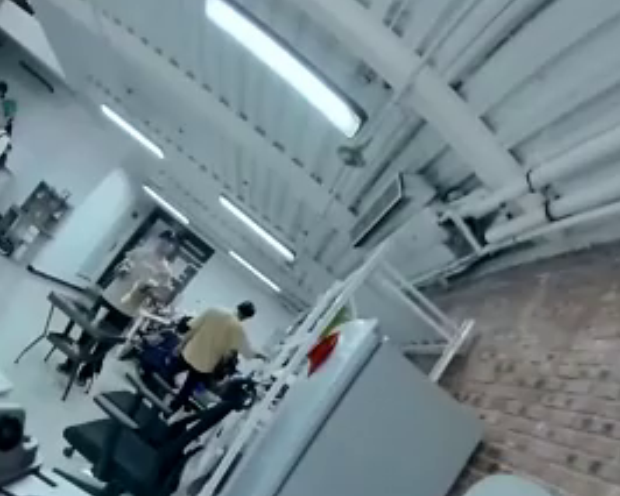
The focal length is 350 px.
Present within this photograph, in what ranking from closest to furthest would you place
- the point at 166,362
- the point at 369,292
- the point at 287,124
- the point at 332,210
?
the point at 369,292 < the point at 287,124 < the point at 332,210 < the point at 166,362

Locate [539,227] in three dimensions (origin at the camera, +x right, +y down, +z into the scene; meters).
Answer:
(1.007, -0.160, 1.422)

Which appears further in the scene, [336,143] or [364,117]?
[336,143]

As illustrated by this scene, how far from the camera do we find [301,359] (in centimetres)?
142.5

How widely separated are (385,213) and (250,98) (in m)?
1.645

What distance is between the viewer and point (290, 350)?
2.230m

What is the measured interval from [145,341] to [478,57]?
424.7 cm

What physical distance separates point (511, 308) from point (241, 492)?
1401mm

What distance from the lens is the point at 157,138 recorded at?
5.212 metres

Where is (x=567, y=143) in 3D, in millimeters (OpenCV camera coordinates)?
(1162, -605, 1471)

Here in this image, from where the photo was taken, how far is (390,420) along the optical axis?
2.901 ft

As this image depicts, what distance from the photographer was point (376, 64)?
1.844m

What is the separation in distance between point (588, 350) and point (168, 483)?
6.379 feet

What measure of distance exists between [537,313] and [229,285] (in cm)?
600.6

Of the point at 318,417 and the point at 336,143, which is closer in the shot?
the point at 318,417

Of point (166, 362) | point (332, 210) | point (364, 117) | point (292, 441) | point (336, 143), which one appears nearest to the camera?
point (292, 441)

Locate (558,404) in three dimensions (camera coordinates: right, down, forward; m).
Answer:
(0.744, 0.441, 0.813)

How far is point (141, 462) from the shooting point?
57.46 inches

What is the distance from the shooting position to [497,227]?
170.2cm

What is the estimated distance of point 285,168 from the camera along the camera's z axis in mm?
3622

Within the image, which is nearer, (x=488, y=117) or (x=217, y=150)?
(x=488, y=117)

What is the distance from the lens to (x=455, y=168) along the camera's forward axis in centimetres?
219.5

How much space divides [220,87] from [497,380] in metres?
3.381
